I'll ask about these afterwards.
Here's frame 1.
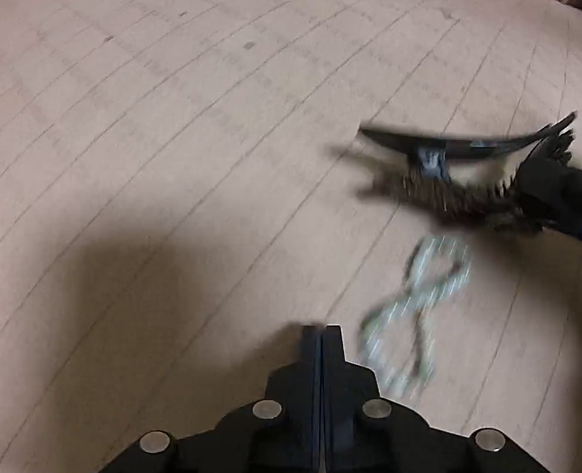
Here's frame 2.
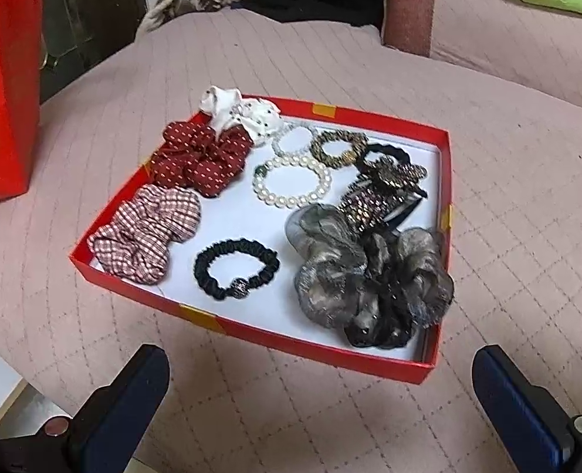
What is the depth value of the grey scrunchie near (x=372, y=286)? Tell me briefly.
Close to 19.4 centimeters.
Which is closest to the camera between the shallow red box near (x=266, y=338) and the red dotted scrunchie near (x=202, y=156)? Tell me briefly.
Closer: the shallow red box
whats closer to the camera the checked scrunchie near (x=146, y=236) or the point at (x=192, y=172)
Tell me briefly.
The checked scrunchie near (x=146, y=236) is in front.
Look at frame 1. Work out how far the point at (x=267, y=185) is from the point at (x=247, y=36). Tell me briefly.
It comes to 11.2 centimeters.
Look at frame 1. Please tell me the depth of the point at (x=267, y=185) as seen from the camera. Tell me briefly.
The camera is 15.0 centimeters from the point at (x=267, y=185).
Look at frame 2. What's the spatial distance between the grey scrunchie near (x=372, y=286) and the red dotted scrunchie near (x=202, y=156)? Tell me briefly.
Straight line: 19.8 centimeters.
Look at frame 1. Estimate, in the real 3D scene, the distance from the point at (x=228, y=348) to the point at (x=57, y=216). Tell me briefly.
About 9.7 centimeters, straight-line.
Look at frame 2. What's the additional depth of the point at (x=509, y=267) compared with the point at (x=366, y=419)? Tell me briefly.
Roughly 6.9 centimeters.
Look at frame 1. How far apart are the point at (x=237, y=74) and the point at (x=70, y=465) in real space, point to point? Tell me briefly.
Roughly 19.7 centimeters.
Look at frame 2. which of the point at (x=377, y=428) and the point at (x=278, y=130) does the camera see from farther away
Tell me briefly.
The point at (x=278, y=130) is further.
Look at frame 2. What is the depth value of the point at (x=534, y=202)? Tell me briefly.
About 31.2 centimeters.
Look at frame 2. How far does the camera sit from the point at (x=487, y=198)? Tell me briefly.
Roughly 31.8 centimeters from the viewpoint.
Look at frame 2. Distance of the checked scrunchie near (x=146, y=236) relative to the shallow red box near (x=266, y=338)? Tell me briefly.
The distance is about 11.3 centimeters.
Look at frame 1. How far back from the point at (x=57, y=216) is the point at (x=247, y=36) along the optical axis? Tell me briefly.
Depth difference is 6.0 centimeters.
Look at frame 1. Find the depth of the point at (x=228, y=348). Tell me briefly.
Close to 12.1 centimeters.
